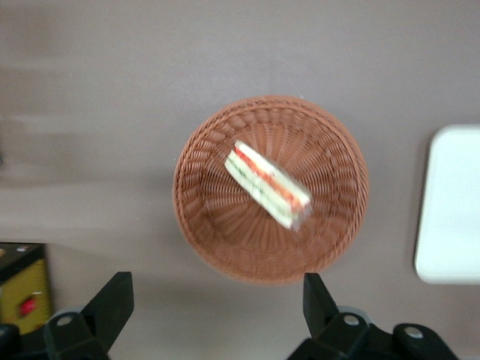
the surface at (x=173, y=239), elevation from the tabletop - 0 cm
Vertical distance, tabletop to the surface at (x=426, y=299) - 0 cm
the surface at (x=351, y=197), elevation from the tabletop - 4 cm
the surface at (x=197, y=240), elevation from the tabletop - 5 cm
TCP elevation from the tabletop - 33 cm
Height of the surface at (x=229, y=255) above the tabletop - 3 cm
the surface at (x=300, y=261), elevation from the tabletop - 4 cm
